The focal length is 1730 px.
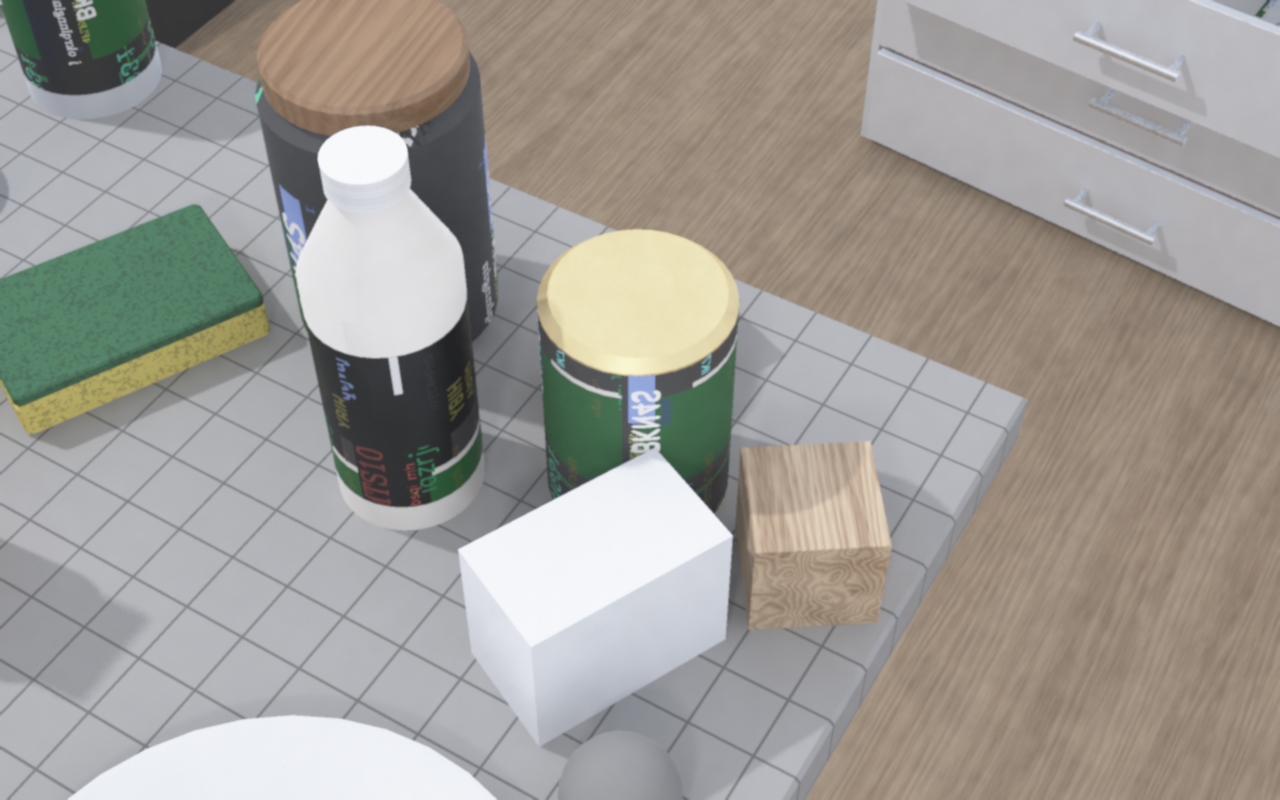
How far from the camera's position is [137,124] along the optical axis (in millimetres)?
860

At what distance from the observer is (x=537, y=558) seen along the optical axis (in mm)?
603

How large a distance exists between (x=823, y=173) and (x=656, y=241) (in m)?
1.54

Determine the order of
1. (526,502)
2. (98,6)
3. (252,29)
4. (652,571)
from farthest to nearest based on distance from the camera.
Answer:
(252,29)
(98,6)
(526,502)
(652,571)

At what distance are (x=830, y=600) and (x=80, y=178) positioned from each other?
1.407 feet

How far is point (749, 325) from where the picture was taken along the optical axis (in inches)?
30.28

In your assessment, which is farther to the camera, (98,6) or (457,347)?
(98,6)

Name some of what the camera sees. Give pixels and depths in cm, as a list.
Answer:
- cube [811, 535]: 62.9 cm
- bottle [390, 339]: 61.1 cm

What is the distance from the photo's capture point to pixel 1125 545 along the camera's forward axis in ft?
5.80

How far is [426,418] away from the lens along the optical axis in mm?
647

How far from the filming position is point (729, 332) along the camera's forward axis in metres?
0.62

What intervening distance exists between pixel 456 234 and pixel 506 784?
22.4 cm

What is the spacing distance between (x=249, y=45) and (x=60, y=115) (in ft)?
4.96

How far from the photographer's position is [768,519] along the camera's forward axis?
634mm

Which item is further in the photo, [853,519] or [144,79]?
[144,79]

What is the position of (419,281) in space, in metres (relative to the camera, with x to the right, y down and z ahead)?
(-0.077, -0.041, 0.604)

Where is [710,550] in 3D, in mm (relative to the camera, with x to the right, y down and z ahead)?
(25, 53, 608)

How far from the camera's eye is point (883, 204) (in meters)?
2.11
